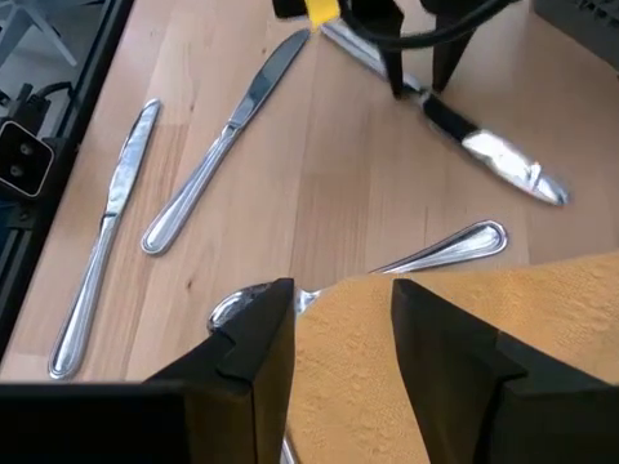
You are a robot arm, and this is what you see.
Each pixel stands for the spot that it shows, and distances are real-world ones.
A straight line from the point at column 328, row 334 to the point at column 442, row 188 would be 0.120 metres long.
Along the camera's viewing axis, the point at column 442, row 188 is 0.265 metres out.
The distance of the point at column 72, row 112 from the point at column 161, row 244 is about 0.157 metres.
Looking through the camera, the point at column 72, row 112 is about 0.342 metres away.
The point at column 161, row 244 appears at a camera distance of 0.280 metres.
From the point at column 329, row 263 to the point at column 148, row 25 it is 0.289 metres.
The z-distance from the camera to the point at column 148, row 25 is 0.378 metres.
